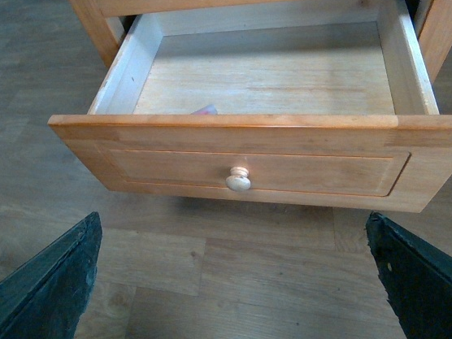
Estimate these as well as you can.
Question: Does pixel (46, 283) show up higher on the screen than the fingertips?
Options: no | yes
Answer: no

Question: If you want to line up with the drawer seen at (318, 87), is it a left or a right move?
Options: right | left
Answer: right

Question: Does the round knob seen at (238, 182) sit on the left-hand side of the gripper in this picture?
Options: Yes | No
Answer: No

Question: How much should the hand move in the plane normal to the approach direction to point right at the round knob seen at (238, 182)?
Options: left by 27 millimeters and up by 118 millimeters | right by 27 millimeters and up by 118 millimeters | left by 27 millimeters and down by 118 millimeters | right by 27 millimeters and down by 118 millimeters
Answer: right by 27 millimeters and down by 118 millimeters

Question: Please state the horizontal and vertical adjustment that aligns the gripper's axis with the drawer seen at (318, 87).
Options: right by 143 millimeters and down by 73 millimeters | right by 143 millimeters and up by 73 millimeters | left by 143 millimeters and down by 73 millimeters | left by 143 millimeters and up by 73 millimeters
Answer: right by 143 millimeters and down by 73 millimeters

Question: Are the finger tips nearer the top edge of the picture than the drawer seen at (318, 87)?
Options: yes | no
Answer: no

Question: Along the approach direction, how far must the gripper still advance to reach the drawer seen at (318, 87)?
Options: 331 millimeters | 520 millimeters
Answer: 331 millimeters

